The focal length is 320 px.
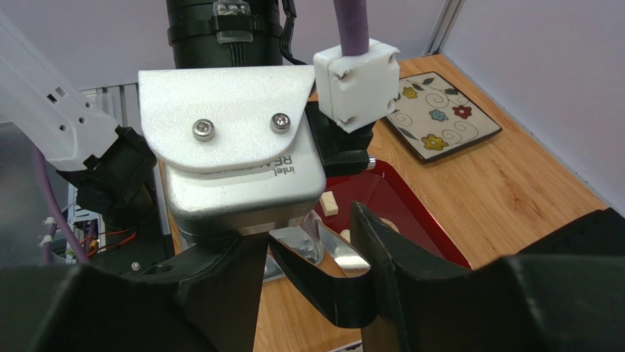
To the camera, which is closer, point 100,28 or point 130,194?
point 130,194

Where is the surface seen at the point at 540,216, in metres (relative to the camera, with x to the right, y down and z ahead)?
(0.387, 0.070, 0.521)

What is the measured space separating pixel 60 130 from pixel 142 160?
3.50 inches

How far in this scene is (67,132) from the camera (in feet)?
0.985

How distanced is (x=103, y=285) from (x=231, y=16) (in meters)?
0.131

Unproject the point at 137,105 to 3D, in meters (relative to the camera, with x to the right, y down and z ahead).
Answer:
(-0.322, -0.130, 0.589)

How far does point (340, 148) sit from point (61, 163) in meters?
0.344

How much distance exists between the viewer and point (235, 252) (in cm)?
9.2

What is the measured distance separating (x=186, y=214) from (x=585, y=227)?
639 millimetres

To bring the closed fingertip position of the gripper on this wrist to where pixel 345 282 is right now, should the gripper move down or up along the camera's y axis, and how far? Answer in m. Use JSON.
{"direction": "down", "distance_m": 0.017}

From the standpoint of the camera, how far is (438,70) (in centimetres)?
75.9

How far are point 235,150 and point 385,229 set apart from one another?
0.190 feet

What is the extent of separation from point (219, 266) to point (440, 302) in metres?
0.052

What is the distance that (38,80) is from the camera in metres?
0.274

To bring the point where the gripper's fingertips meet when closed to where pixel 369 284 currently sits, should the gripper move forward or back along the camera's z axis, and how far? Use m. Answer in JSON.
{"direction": "back", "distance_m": 0.051}

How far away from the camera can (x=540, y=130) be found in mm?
654

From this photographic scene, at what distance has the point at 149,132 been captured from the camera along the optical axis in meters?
0.076

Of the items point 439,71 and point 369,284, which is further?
point 439,71

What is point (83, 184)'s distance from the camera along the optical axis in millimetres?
341

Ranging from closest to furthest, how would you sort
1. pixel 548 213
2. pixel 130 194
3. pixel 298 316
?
pixel 130 194 < pixel 298 316 < pixel 548 213

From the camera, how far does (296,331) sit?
38.1 cm

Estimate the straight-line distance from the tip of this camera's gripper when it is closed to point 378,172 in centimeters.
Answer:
41.2

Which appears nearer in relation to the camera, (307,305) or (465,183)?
(307,305)

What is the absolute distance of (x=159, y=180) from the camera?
19.41 inches

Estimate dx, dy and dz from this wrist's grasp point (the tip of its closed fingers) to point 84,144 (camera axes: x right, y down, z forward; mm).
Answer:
(-224, -47, 163)

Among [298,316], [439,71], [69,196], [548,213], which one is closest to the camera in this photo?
[298,316]

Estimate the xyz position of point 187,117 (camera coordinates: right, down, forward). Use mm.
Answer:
(-31, -15, 80)
